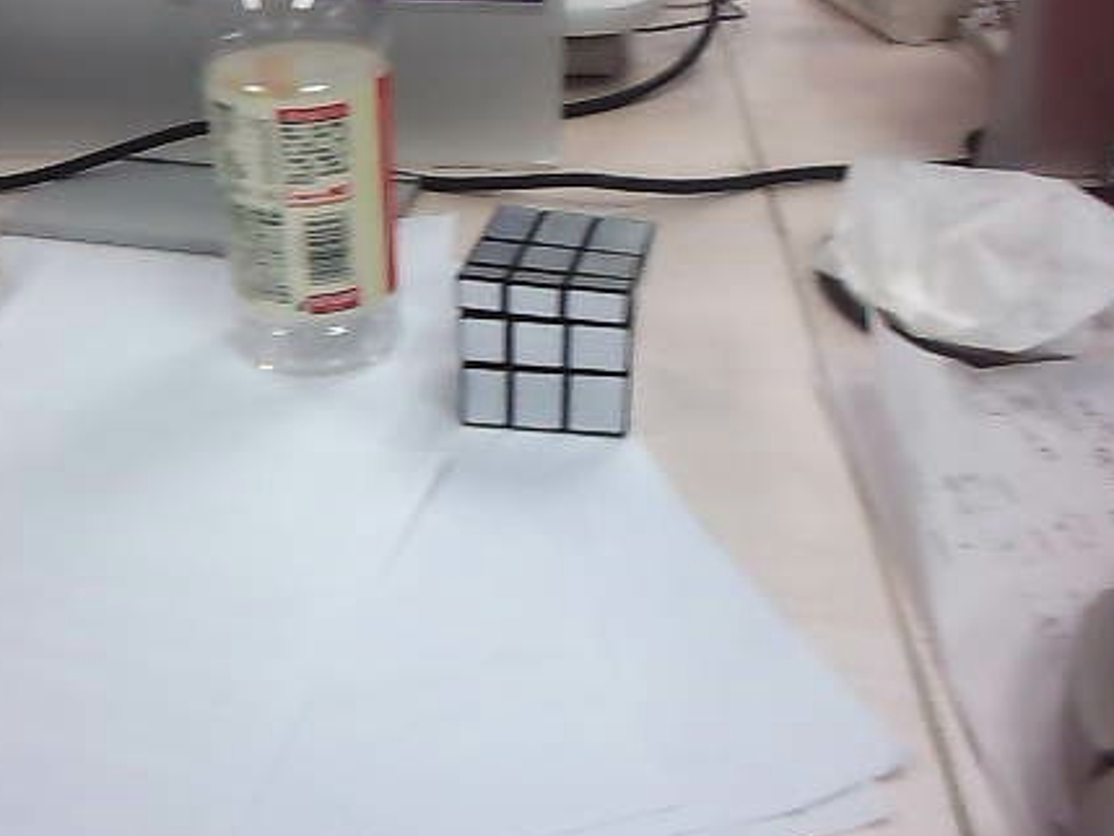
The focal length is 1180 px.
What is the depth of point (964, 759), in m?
0.289
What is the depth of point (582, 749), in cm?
29.4
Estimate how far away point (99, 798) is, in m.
0.284
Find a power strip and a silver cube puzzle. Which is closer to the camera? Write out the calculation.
Power strip: at (910, 9), depth ≈ 76.1 cm
Silver cube puzzle: at (546, 286), depth ≈ 37.9 cm
Compare the depths: 37.9 < 76.1
Answer: silver cube puzzle
